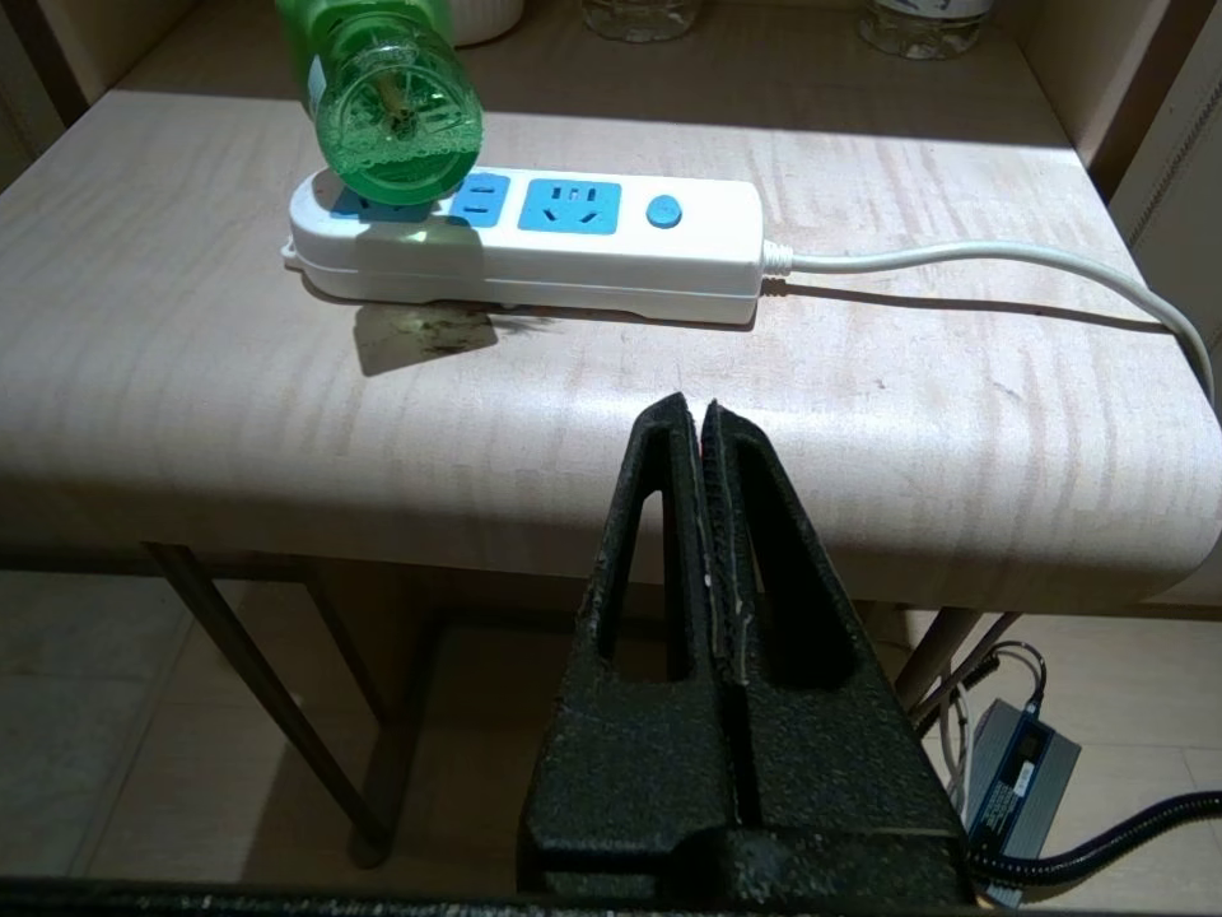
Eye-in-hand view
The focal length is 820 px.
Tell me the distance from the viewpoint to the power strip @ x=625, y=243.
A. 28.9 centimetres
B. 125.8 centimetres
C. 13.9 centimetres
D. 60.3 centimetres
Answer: A.
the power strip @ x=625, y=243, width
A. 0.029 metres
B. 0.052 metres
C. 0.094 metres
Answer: B.
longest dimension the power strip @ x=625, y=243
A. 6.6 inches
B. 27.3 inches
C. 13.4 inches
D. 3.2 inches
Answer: A.
